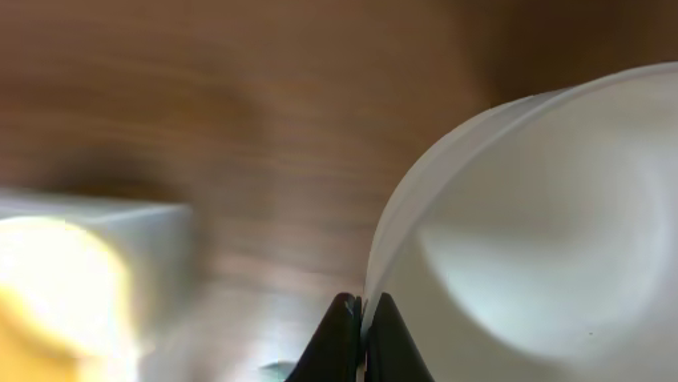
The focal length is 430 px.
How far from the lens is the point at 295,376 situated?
0.067 metres

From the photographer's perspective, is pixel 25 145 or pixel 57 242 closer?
pixel 57 242

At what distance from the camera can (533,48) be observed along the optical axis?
0.252m

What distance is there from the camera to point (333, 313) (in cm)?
8.6

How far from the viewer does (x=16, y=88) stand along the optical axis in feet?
0.923

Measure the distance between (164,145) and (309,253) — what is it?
0.377 ft

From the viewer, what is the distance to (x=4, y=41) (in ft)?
0.913

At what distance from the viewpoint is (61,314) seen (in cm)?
28.8

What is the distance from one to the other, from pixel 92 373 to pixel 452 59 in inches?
12.12

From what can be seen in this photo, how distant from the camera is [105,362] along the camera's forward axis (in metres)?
0.298

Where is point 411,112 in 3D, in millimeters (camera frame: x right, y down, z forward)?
(45, -48, 263)

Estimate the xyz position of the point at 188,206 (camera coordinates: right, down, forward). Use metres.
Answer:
(-0.096, 0.010, 0.282)

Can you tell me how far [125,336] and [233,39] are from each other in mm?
206

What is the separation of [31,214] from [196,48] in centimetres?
15.3

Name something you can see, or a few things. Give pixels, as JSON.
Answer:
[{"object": "white bowl", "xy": [576, 238]}]

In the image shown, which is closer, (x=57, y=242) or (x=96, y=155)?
(x=57, y=242)

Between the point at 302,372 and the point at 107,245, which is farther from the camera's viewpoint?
the point at 107,245

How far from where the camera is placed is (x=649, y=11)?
0.243 metres
